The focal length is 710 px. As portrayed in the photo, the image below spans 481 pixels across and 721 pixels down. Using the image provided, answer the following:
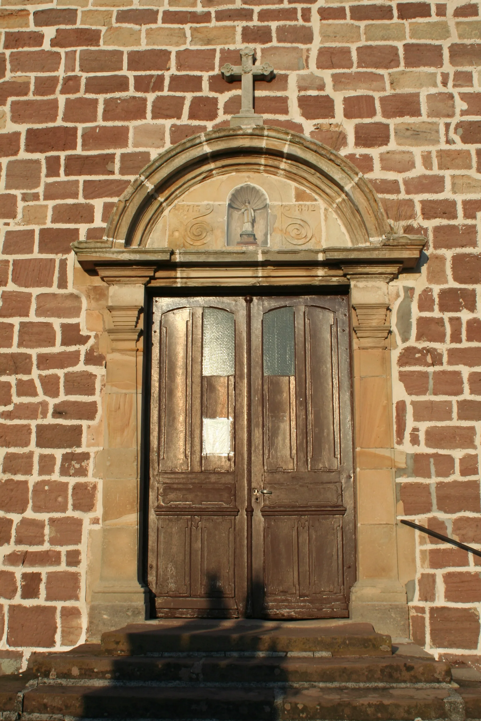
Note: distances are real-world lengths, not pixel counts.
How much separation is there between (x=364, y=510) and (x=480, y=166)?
8.70ft

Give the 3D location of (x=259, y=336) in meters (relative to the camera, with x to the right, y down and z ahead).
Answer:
(0.14, -0.18, 5.16)

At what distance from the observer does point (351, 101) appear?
5.34 m

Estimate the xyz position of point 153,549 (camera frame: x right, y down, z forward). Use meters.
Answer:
(-0.61, 1.31, 4.92)

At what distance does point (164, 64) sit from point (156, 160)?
853 millimetres

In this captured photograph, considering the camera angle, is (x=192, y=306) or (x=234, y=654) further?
(x=192, y=306)

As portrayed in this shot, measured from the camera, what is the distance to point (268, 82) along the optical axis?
5402mm

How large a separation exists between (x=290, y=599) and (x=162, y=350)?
77.5 inches

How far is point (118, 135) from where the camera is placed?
5340mm

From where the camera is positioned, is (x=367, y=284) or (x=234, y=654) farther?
(x=367, y=284)

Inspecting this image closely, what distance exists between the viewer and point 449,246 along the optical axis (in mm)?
5102

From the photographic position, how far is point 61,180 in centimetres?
530

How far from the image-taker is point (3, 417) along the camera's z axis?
16.4 ft

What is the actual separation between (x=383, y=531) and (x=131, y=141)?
3360mm

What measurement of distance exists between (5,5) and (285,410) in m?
3.91

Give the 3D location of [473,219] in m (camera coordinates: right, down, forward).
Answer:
(1.69, -1.03, 5.14)

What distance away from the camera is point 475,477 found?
15.7 feet

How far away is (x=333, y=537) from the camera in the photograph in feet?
16.0

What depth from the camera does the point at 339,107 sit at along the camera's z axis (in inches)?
210

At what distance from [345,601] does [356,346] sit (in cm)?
175
